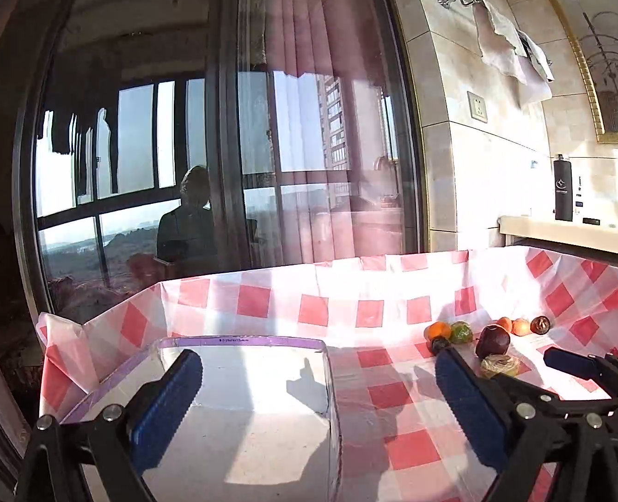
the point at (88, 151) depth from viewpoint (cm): 55.1
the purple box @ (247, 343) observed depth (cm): 35.5
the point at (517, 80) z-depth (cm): 73.9
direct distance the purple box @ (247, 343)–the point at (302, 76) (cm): 73.4
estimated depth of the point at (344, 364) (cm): 47.0
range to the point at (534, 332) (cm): 44.8
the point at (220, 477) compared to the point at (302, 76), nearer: point at (220, 477)
